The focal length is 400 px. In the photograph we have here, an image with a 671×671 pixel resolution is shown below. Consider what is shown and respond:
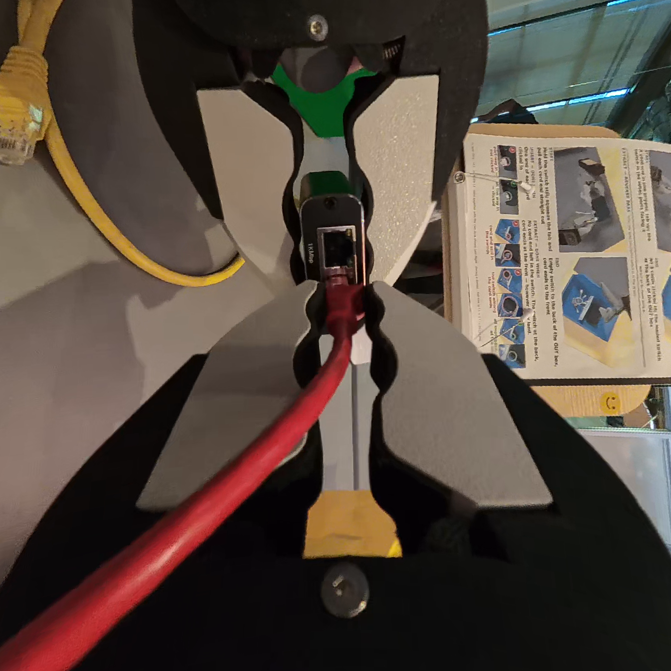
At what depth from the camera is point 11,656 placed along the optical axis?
4.1 cm

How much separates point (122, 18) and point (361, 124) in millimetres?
155

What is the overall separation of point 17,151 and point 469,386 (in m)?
0.161

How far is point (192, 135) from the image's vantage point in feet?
0.385

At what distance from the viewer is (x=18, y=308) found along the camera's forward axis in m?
0.147

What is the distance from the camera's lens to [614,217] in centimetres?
44.8

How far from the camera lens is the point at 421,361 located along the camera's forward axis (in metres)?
0.093

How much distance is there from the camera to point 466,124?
0.119m

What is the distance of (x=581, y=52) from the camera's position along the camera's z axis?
12.741 feet

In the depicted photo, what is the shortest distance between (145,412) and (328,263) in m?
0.079

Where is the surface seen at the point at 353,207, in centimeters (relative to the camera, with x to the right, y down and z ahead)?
(0.7, -4.4, 13.4)

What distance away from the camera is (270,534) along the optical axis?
7.4cm

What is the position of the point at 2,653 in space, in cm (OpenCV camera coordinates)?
(-3.1, 3.0, 4.2)

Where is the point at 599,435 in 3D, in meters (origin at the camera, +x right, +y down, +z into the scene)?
(2.388, 0.872, 3.580)

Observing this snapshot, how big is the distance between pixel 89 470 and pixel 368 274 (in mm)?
110

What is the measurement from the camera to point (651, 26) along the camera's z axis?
352.6 cm
